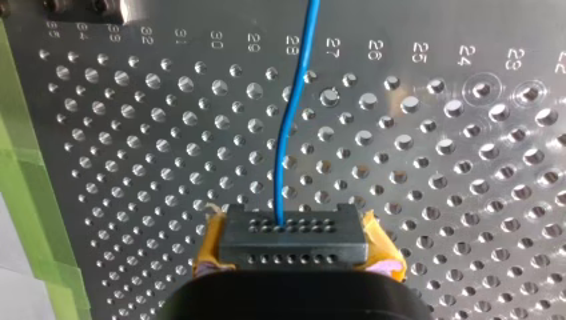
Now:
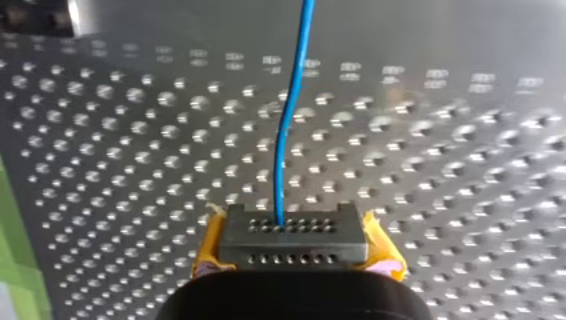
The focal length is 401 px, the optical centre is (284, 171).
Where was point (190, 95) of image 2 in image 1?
[240, 81]
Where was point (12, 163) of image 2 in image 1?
[52, 158]
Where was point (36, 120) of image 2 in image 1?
[79, 113]
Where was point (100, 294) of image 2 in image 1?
[142, 292]
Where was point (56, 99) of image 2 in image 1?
[100, 90]
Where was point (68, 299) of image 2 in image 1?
[110, 297]
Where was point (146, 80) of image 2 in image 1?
[194, 67]
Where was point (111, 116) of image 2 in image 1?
[155, 107]
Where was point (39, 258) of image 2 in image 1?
[78, 255]
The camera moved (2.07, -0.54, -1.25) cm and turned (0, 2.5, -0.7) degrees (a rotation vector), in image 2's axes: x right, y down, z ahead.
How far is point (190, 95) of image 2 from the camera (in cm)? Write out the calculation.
In image 1: (240, 81)
Lens distortion: small
With the camera's turn undone = (240, 81) rotated by (0, -2.5, 0.7) degrees = (223, 80)
Disparity in x = 223 - 190 = 33 px
Pixels from centre = 223 - 284 = -61 px
Depth = (focal length · move right - pixels from centre · move ahead) / disparity = (401 · 2.07 - (-61) · (-1.25)) / 33 = (830.07 - 76.25) / 33 = 753.82 / 33 = 22.8 cm
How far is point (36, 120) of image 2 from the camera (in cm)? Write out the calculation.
In image 1: (79, 113)
Lens distortion: small
With the camera's turn undone = (79, 113) rotated by (0, -2.5, 0.7) degrees = (57, 109)
Disparity in x = 57 - 36 = 21 px
Pixels from centre = 57 - 284 = -227 px
Depth = (focal length · move right - pixels from centre · move ahead) / disparity = (401 · 2.07 - (-227) · (-1.25)) / 21 = (830.07 - 283.75) / 21 = 546.32 / 21 = 26.0 cm
